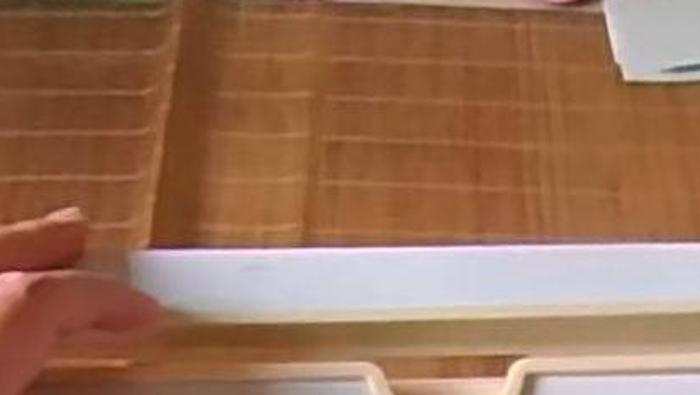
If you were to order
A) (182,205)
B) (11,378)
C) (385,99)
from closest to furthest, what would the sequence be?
(11,378) < (182,205) < (385,99)

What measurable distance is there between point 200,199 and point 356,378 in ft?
3.60

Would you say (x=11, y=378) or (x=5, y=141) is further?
(x=5, y=141)

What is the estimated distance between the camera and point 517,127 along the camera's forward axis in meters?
1.50

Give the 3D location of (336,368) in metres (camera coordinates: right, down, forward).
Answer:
(-0.004, 0.048, 0.337)

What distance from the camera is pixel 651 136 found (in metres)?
1.49

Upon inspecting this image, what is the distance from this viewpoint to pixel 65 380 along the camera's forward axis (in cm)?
31.5

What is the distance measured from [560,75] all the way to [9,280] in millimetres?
1322

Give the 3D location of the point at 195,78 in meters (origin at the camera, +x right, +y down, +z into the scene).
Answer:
(-0.190, -0.146, 1.531)

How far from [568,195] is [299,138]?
338mm

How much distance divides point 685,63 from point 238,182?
1.977 ft

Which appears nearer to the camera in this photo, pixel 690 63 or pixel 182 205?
pixel 182 205

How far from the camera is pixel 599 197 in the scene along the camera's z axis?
1.42 metres

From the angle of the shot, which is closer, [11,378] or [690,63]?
[11,378]

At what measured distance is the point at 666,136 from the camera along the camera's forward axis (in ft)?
4.88

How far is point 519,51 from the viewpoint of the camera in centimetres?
160.4

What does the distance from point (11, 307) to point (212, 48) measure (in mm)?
1295

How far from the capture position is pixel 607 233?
1392mm

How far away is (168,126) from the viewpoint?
1465 millimetres

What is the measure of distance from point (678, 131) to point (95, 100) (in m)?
0.71

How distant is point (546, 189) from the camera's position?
1436 millimetres

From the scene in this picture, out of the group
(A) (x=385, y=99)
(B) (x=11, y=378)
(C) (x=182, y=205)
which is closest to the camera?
(B) (x=11, y=378)

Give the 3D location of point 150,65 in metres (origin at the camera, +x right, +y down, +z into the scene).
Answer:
(-0.247, -0.163, 1.531)
